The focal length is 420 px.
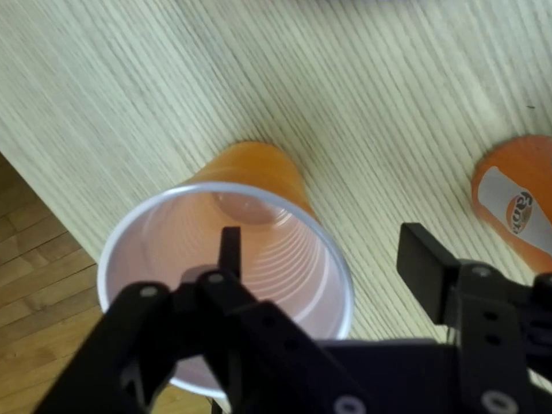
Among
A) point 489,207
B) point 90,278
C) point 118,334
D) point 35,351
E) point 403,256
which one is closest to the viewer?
point 118,334

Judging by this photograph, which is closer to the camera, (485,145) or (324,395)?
(324,395)

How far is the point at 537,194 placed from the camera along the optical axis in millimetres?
192

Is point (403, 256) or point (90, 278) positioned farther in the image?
point (90, 278)

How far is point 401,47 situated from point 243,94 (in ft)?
0.28

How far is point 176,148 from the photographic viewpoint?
252 millimetres

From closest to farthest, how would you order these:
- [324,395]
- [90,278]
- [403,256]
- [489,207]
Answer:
[324,395] < [403,256] < [489,207] < [90,278]

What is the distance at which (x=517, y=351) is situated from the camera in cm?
8.7

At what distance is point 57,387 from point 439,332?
266 mm

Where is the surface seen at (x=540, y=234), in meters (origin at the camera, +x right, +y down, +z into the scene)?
(0.109, 0.012, 0.183)

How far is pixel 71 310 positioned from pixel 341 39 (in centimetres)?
125.8

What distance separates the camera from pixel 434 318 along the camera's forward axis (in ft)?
0.46

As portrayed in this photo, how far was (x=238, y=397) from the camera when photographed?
101 mm

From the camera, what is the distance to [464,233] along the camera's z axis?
26.4 cm

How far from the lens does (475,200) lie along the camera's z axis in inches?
9.64

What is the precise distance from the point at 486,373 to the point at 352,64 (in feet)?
0.61

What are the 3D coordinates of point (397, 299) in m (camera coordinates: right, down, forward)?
(0.079, 0.061, 0.285)

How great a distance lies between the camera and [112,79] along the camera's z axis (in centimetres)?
23.8

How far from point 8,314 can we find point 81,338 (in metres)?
0.24

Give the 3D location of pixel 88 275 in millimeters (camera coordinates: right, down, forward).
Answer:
(-541, 196, 1177)

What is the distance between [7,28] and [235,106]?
0.14 m

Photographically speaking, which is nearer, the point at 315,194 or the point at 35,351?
the point at 315,194

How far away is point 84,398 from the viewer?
0.08m
